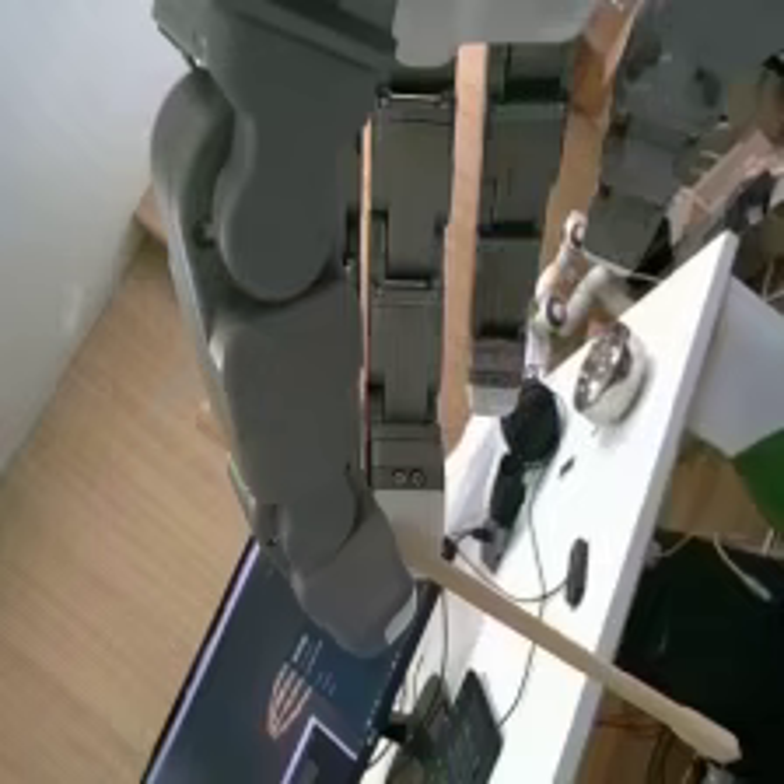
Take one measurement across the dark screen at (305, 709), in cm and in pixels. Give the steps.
Physical size ≈ 31.5 cm
Edges: (196, 661), (369, 738)
Apparent size = √((369 − 196)² + (738 − 661)²) = 189 px
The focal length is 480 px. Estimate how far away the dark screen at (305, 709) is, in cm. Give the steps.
Depth = focal length × physical size / apparent size = 480 × 31.5 / 189 = 80.0 cm
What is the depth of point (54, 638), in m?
2.294
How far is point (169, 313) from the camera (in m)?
2.658
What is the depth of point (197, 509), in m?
2.463
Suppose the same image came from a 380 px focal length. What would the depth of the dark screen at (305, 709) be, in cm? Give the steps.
Depth = focal length × physical size / apparent size = 380 × 31.5 / 189 = 63.3 cm
